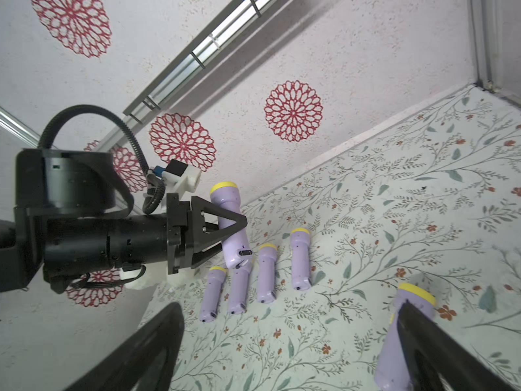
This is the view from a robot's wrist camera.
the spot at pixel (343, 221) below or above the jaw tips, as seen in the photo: Above.
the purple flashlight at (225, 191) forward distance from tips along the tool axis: 23.2 centimeters.
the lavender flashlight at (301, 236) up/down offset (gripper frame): 20.8 centimeters down.
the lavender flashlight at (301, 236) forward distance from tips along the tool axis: 33.0 centimeters.
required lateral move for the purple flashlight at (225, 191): Left.
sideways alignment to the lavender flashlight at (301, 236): 1.9 centimeters to the right.
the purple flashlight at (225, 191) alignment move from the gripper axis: 10.1 centimeters to the left and 5.8 centimeters down.
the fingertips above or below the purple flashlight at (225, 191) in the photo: Below.
